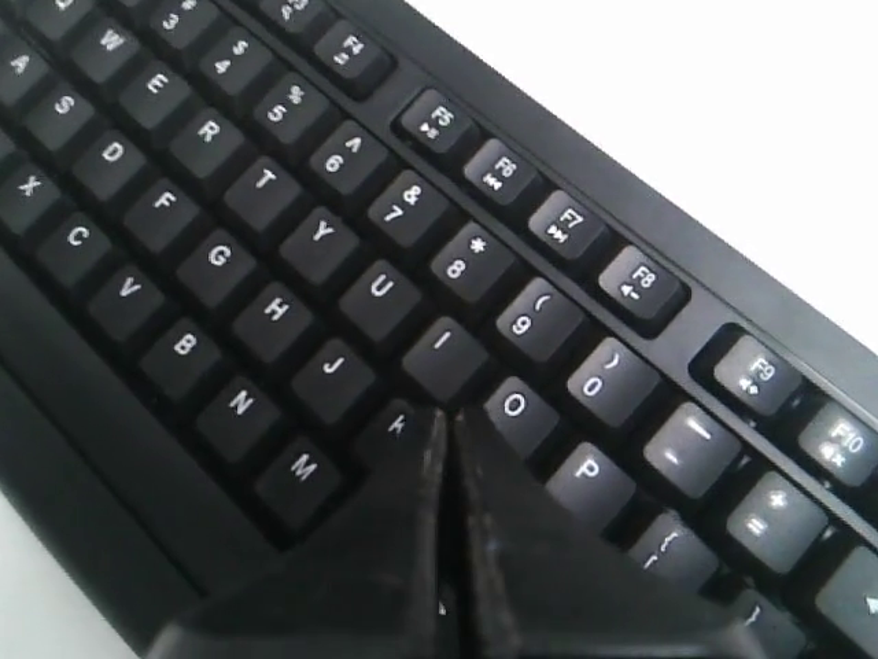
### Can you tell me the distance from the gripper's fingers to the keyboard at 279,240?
0.068 m

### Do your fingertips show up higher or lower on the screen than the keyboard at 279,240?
lower

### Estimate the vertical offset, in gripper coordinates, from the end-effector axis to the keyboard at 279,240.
0.033 m up

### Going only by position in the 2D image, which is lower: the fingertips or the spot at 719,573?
the spot at 719,573

